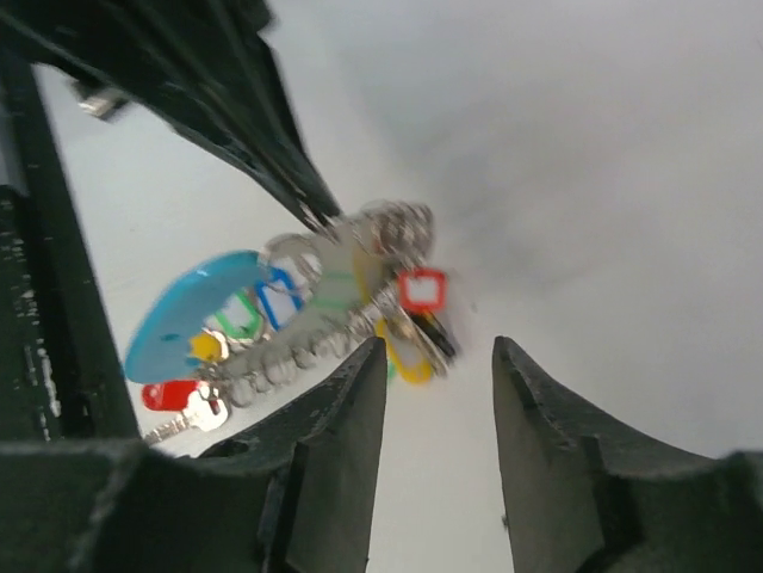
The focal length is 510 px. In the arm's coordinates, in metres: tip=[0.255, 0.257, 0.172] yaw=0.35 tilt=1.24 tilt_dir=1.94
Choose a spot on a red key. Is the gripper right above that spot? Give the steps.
Red key: pixel (163, 396)
Spot straight below the gripper: (453, 412)
Gap right in the image ~ -0.176 m
Gap up in the image ~ 0.008 m
Image right, in the arm's axes = (cos(yaw), sin(yaw)) = (cos(0.35), sin(0.35)) = (0.939, 0.343)
Image up, in the arm's axes = (-sin(yaw), cos(yaw)) = (-0.343, 0.939)
Move = gap right * image right + gap up * image up = -0.176 * (0.939, 0.343) + 0.008 * (-0.343, 0.939) = (-0.168, -0.053) m
Goal = tip + move = (0.255, 0.257) + (-0.168, -0.053) = (0.087, 0.204) m
Length of the move = sqrt((-0.168)**2 + (-0.053)**2) = 0.176 m
Lined up (within 0.02 m)? 0.176 >= 0.02, so no
